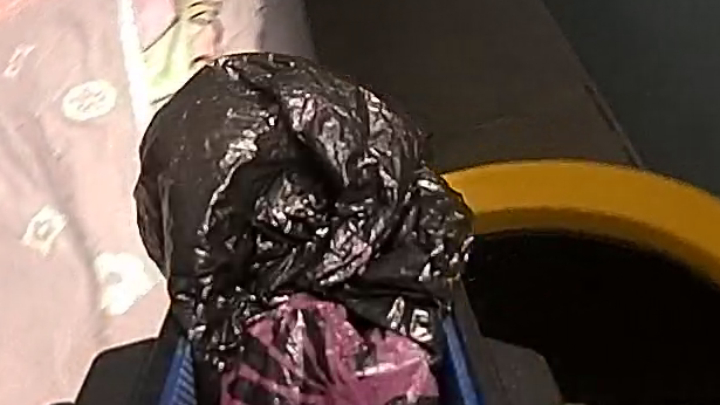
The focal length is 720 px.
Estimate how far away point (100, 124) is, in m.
0.53
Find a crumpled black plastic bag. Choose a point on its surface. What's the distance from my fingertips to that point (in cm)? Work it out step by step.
Where the fingertips would meet: pixel (326, 304), depth ≈ 12.9 cm
Crumpled black plastic bag: pixel (303, 268), depth ≈ 10.6 cm
Ahead = object depth - fingertip depth = 10.6 - 12.9 = -2.3 cm
Right of the fingertips ≈ -0.4 cm
Down from the fingertips ≈ -1.2 cm
Distance = √(ahead² + right² + down²) = √((-2.3)² + (-0.4)² + (-1.2)²) = 2.6 cm
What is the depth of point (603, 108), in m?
0.96
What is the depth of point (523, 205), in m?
0.27
